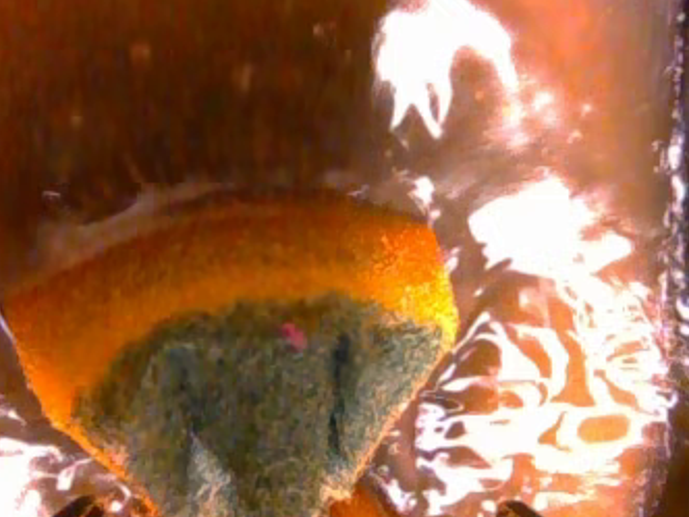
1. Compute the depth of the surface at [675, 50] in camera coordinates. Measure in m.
0.094 m
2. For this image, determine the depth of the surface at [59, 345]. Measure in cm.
7.6 cm
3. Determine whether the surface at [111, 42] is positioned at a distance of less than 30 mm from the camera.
No
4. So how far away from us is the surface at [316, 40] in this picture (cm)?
8.1 cm
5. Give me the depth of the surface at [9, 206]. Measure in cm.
8.1 cm
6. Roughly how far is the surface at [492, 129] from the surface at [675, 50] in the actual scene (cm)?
2.7 cm
